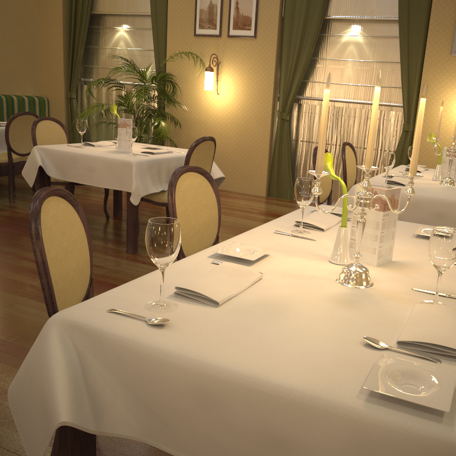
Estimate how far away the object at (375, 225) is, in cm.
184.6
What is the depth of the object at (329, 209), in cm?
266.3
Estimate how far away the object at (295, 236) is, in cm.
215.3
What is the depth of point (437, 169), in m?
4.21
